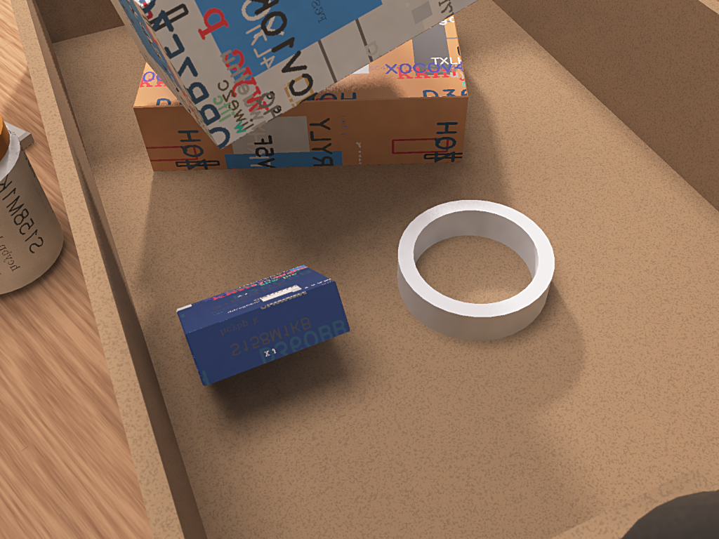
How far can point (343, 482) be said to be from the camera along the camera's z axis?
390 mm

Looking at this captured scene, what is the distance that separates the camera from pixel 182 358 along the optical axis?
0.442 m

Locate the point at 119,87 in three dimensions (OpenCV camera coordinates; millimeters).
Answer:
(-198, -150, 616)

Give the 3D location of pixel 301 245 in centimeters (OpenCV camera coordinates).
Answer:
(-3.9, -1.6, 49.8)

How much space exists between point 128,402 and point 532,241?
271 mm

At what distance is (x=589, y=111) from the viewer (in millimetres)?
580

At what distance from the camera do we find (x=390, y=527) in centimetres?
37.4

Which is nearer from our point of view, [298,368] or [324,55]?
[324,55]

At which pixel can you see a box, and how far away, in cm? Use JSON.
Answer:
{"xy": [262, 322], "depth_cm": 38.1}

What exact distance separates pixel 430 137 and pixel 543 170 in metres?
0.086

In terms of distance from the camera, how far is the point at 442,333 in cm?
44.7

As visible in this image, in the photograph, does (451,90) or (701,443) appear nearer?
(701,443)

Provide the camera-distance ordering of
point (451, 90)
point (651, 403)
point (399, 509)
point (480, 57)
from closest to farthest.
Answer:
point (399, 509), point (651, 403), point (451, 90), point (480, 57)

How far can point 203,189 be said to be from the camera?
53.5 centimetres

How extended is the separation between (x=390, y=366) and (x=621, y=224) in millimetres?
192

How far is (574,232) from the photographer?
498 millimetres

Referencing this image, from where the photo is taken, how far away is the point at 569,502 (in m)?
0.380

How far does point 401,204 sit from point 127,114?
23.8cm
